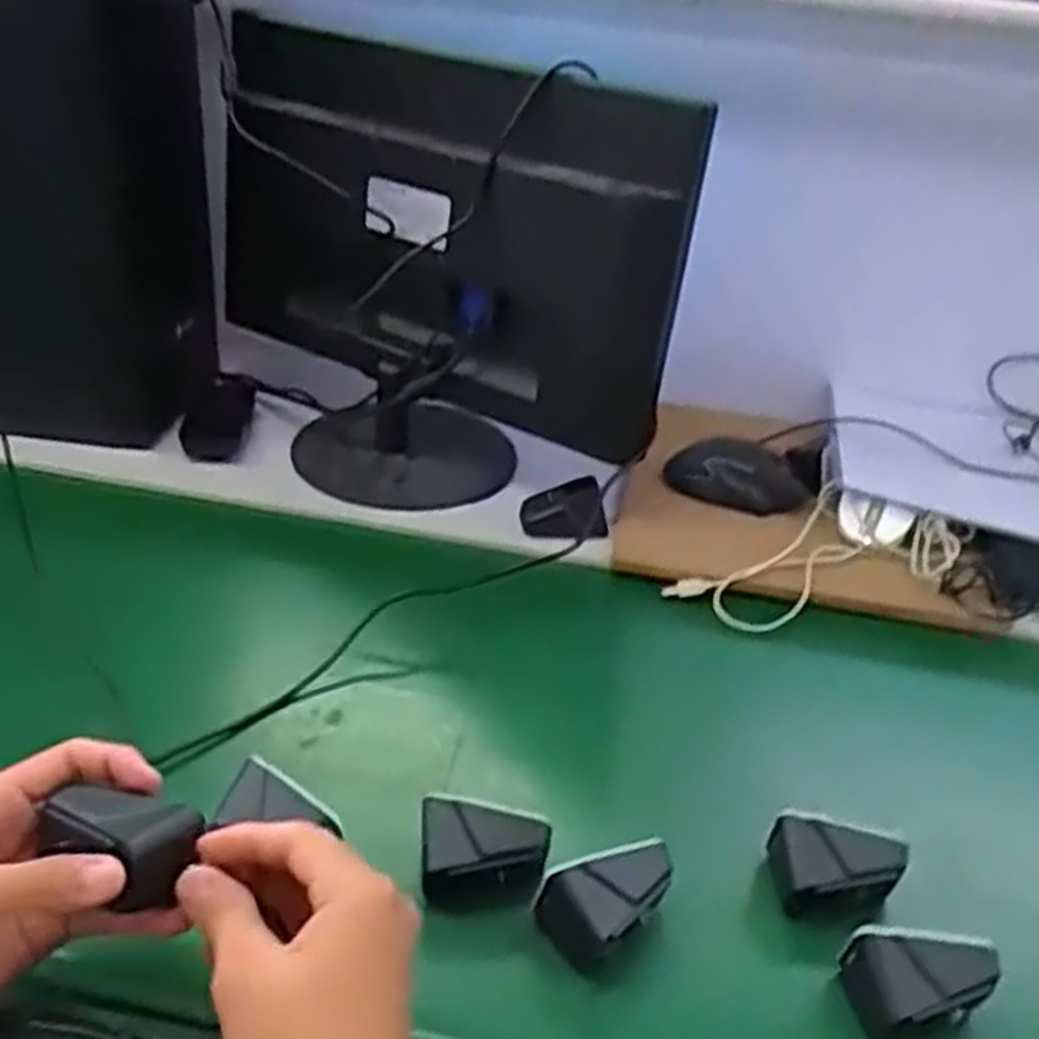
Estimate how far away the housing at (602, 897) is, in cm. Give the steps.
Endpoints: (553, 946), (661, 839)
True size: about 7.5 cm
Size in pixels = sqrt((661 - 553)^2 + (946 - 839)^2) = 152 px
Focal length: about 1030 px
Distance from the camera = focal length * true size / size in pixels = 1030 * 7.5 / 152 = 50.8 cm
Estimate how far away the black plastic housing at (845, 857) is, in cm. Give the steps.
Endpoints: (766, 860), (908, 860)
True size: about 7.5 cm
Size in pixels = 908 - 766 = 142 px
Distance from the camera = focal length * true size / size in pixels = 1030 * 7.5 / 142 = 54.4 cm
